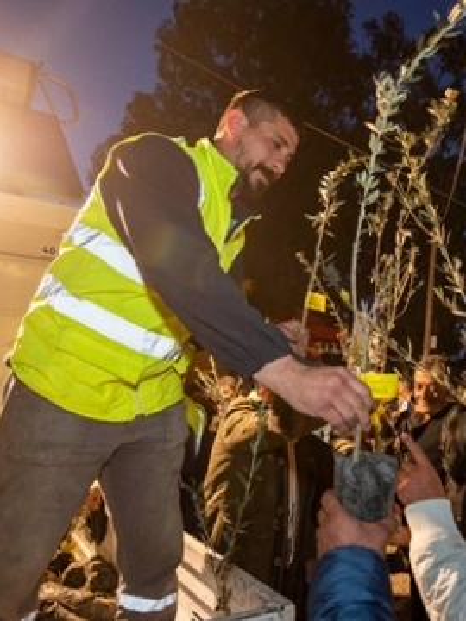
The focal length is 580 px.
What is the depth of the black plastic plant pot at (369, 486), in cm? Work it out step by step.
Opposite edges: (365, 451), (365, 522)
Actual size ≈ 17.3 cm
Size in the image = 522 - 451 = 71 px
Depth = focal length × actual size / size in the image = 580 × 17.3 / 71 = 141.3 cm
